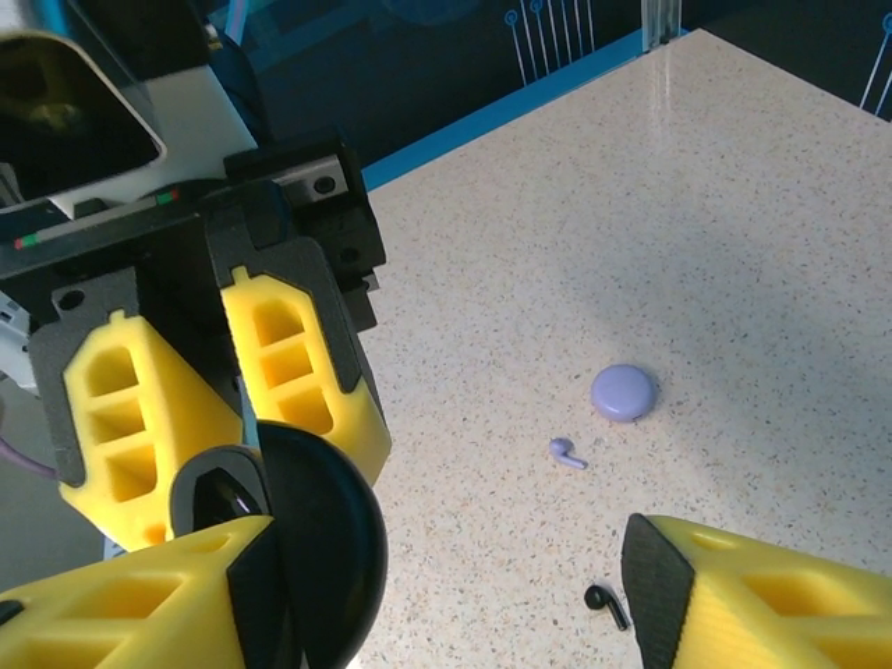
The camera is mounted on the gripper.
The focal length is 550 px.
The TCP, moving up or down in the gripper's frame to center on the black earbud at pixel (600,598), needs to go 25 cm down.
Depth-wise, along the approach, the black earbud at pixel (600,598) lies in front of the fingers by 18 cm.
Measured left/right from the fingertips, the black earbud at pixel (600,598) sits 10 cm right.
